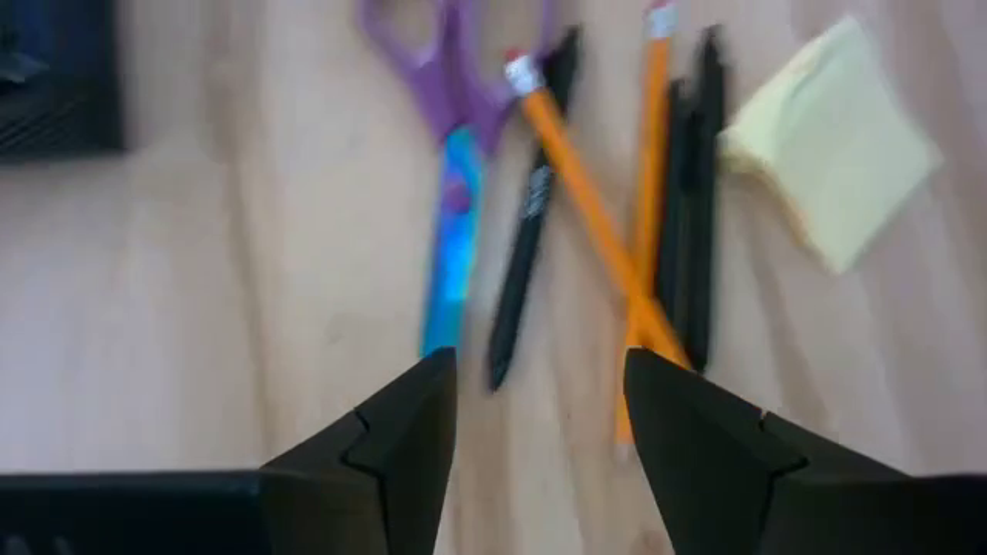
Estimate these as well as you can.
where's the black pen @ (563, 59) from the tool tip, lateral vertical and depth
(1) right 1.6 centimeters, up 7.2 centimeters and forward 12.6 centimeters (2) right 1.6 centimeters, down 7.2 centimeters and forward 12.6 centimeters
Answer: 1
where's the purple-handled scissors from the tool tip, lateral vertical and depth
(1) right 2.4 centimeters, up 5.5 centimeters and forward 11.5 centimeters (2) left 2.4 centimeters, down 5.5 centimeters and forward 11.5 centimeters (3) right 2.4 centimeters, down 5.5 centimeters and forward 11.5 centimeters (4) left 2.4 centimeters, up 5.5 centimeters and forward 11.5 centimeters
Answer: 4
